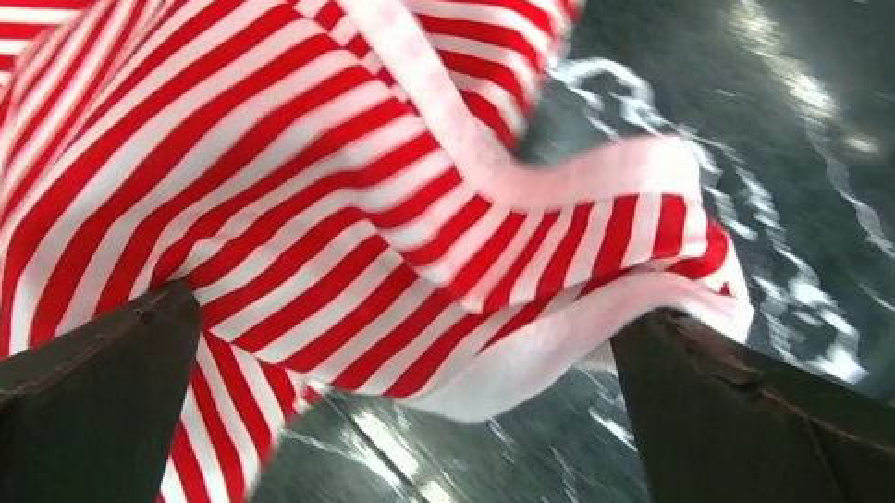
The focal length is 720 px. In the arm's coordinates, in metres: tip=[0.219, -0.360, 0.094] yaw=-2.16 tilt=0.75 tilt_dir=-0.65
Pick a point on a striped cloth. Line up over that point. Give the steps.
Striped cloth: pixel (333, 202)
Where the gripper would land: (390, 243)
Offset right in the image ≈ -0.016 m
Offset up in the image ≈ 0.020 m
Image right, in the arm's axes = (cos(yaw), sin(yaw)) = (cos(-2.16), sin(-2.16)) = (-0.556, -0.831)
Image up, in the arm's axes = (-sin(yaw), cos(yaw)) = (0.831, -0.556)
Move = offset right × image right + offset up × image up = -0.016 × (-0.556, -0.831) + 0.020 × (0.831, -0.556) = (0.026, 0.002) m
Target = tip + move = (0.219, -0.360) + (0.026, 0.002) = (0.245, -0.358) m
Distance to move = √(0.026² + 0.002²) = 0.026 m
Lined up to begin with (within 0.02 m)? 0.026 ≥ 0.02, so no
